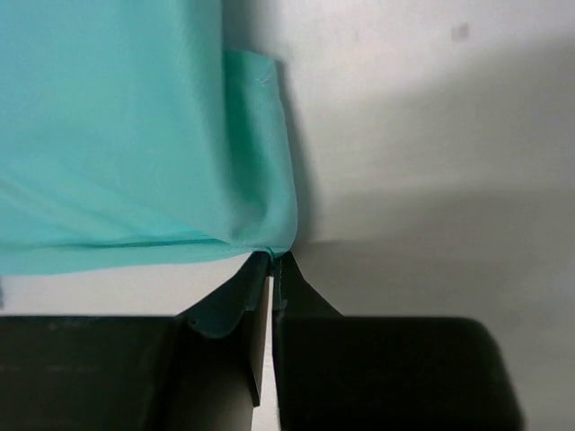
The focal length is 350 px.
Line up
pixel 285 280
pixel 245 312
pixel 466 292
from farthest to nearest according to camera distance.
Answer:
pixel 466 292 → pixel 285 280 → pixel 245 312

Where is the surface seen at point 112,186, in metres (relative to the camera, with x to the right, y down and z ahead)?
(-0.079, -0.016, 0.157)

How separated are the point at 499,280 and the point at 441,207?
33 mm

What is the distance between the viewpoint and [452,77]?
0.331 ft

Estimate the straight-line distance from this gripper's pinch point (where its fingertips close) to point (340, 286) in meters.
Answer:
0.031

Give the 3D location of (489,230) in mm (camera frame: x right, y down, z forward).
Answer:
(66, 3, 115)

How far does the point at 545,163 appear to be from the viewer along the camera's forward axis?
100 millimetres

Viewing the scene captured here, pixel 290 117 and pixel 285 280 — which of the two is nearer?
pixel 285 280

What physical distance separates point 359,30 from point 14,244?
0.219m

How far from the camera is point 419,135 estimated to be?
11.2 centimetres

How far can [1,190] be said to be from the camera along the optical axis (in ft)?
0.593

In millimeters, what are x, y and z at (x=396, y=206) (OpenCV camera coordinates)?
(39, -5, 125)

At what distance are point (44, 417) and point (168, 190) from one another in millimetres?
125

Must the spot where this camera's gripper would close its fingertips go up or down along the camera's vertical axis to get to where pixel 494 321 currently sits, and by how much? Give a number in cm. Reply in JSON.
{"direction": "down", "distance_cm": 2.0}

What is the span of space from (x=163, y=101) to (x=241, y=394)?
0.342ft

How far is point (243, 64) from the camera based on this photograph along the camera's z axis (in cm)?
11.7

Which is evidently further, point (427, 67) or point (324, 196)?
point (324, 196)

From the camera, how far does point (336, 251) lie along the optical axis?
144mm

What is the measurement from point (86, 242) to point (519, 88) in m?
0.200

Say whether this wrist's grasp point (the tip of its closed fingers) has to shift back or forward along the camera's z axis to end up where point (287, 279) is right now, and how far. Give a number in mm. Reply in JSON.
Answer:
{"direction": "back", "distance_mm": 43}

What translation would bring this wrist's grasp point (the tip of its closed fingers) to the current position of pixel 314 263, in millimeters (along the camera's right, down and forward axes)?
(18, 2, 2)

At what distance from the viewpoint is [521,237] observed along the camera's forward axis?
0.366ft

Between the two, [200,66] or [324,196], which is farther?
[324,196]

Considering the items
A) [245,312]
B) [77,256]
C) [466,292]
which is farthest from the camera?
[77,256]

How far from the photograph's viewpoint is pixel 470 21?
9.4cm

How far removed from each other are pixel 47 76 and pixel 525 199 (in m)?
0.183

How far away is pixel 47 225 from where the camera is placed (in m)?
0.185
